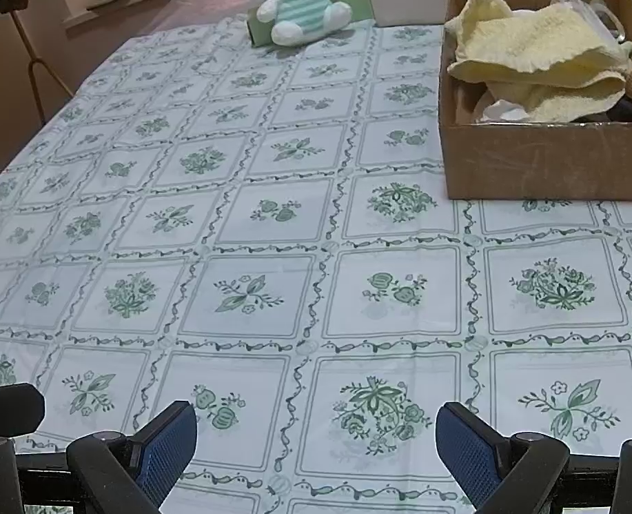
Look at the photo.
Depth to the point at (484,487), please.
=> 0.097 m
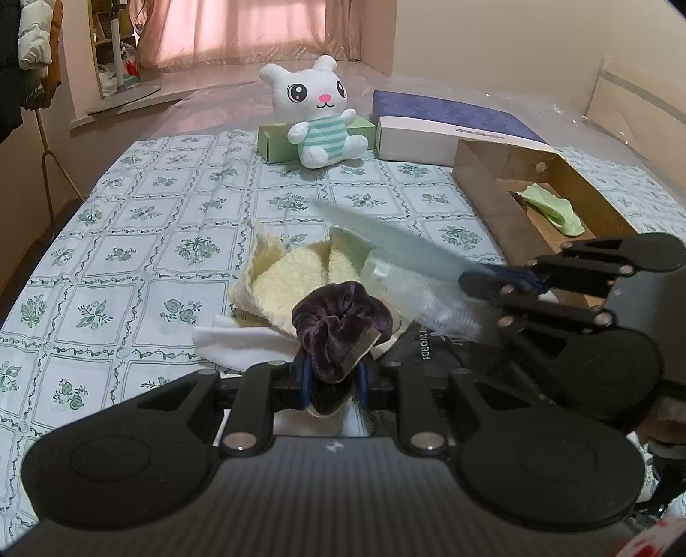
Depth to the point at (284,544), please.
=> 0.035 m
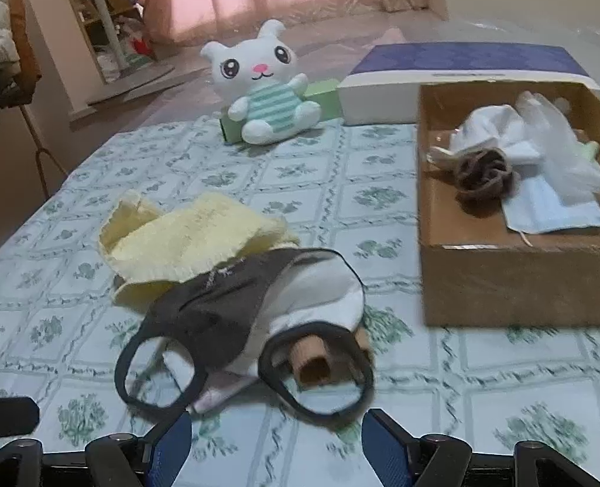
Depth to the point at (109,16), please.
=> 1.473 m
